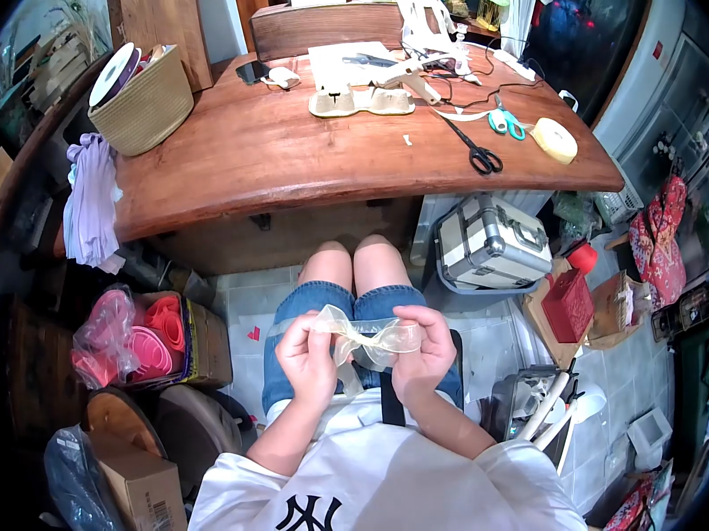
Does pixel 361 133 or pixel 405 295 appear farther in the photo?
pixel 405 295

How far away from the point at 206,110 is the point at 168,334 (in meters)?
0.710

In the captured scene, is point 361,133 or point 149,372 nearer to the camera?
point 361,133

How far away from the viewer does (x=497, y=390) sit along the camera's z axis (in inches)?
36.41

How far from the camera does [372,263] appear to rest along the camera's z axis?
1.942ft

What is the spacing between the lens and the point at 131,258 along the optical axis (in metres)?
0.855

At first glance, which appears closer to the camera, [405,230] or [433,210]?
[433,210]

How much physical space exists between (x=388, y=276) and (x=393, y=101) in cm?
36.6

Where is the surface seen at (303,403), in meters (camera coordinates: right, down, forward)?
(-0.057, 0.155, 0.276)

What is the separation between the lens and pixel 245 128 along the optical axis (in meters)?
0.485

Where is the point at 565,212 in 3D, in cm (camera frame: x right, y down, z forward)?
(67.1, -16.0, 67.1)

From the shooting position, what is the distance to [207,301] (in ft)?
3.645

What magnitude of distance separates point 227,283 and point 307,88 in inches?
36.24

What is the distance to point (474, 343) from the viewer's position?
3.441 ft

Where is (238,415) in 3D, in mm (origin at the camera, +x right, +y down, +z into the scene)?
(-453, 590, 887)

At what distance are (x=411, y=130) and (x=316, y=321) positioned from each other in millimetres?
397

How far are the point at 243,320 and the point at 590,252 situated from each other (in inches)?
66.64

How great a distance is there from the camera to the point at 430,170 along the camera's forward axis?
1.399 ft

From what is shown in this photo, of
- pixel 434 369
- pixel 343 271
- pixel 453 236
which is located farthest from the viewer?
pixel 453 236

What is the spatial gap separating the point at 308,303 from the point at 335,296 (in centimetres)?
5.7

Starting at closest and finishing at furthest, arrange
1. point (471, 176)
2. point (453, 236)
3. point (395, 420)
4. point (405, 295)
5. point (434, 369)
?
point (434, 369), point (395, 420), point (471, 176), point (405, 295), point (453, 236)

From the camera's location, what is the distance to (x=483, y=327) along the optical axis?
1.087 meters

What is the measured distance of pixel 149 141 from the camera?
485mm
